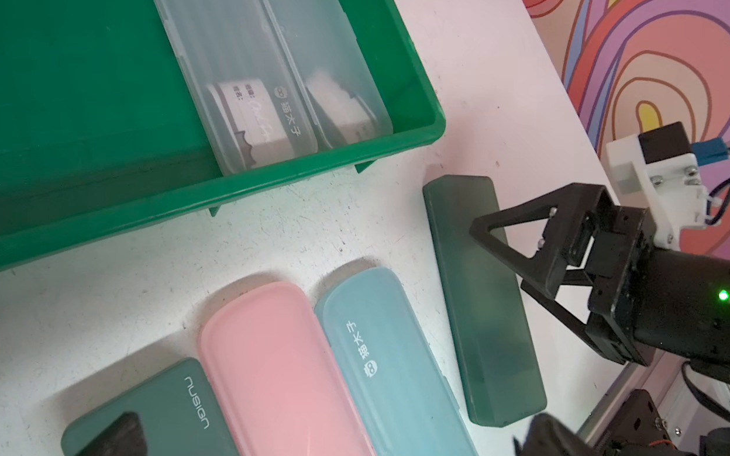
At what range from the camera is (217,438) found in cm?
20.7

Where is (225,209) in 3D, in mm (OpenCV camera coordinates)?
(-97, -13, 263)

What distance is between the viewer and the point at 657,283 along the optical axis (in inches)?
9.86

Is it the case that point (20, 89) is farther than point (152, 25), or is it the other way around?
point (152, 25)

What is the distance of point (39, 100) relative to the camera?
21.4 cm

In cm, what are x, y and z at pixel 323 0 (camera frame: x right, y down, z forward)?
(-3.7, -18.4, 33.2)

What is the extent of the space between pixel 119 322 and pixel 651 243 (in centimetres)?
32.4

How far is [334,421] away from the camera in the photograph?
25.3 cm

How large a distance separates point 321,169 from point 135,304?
0.132 meters

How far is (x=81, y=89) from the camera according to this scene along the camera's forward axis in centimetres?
22.7

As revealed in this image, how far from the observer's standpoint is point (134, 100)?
244 mm

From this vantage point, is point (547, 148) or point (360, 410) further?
point (547, 148)

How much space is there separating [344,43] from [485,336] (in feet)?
0.860

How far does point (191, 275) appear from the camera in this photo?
0.241m

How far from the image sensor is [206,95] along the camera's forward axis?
25.3cm

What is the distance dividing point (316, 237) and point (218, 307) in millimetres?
86

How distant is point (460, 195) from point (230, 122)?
0.211 m

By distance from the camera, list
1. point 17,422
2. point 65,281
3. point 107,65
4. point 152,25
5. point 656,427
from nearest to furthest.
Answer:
point 17,422
point 65,281
point 107,65
point 152,25
point 656,427

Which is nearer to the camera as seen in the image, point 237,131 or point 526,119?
point 237,131

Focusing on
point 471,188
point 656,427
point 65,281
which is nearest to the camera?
point 65,281

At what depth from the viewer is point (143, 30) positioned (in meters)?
0.258

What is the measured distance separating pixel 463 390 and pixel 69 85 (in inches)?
13.89

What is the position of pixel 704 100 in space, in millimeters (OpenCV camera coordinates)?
(410, -147, 510)
